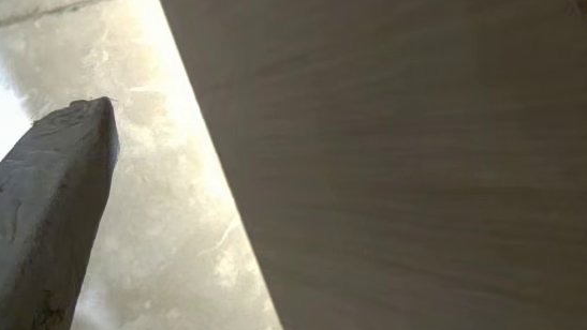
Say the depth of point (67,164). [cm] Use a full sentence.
The camera is separated from point (67,164) by 10.8 centimetres.

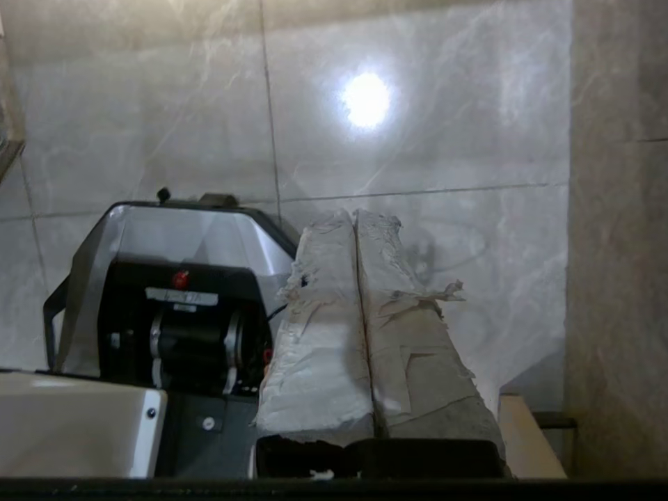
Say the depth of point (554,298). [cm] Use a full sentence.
The camera is separated from point (554,298) by 93.6 centimetres.

